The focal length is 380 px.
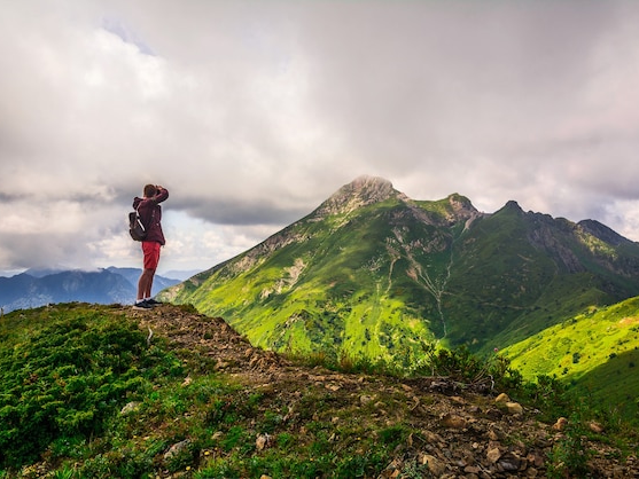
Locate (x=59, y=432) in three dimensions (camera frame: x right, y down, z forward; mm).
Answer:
(-7121, 5294, 10039)

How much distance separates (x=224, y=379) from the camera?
40.1 ft

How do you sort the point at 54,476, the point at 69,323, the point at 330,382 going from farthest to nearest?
the point at 69,323 → the point at 330,382 → the point at 54,476

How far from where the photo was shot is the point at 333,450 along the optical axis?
26.6 ft

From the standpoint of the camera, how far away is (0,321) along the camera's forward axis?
21788mm

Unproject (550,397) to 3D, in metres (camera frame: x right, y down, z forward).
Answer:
(7.15, 4.93, 11.95)

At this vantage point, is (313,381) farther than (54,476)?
Yes

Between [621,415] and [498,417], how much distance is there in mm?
4816

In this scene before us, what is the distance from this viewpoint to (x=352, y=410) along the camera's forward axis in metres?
9.43

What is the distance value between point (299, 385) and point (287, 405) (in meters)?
1.12

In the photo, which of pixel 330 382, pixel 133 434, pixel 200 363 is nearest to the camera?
pixel 133 434

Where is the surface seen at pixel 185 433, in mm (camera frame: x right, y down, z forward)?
(-3407, 4933, 9406)

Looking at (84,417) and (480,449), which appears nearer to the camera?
(480,449)

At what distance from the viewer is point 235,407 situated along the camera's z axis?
1023 centimetres

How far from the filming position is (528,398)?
11759mm

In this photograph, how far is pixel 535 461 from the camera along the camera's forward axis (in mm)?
7290

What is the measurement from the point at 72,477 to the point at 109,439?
1.53 m

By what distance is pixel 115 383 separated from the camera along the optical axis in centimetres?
1210

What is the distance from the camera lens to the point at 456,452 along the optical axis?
24.8 feet

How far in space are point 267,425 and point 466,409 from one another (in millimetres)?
4986

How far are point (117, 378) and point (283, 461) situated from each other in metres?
7.76

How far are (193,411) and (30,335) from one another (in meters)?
11.2

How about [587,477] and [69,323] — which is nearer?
[587,477]
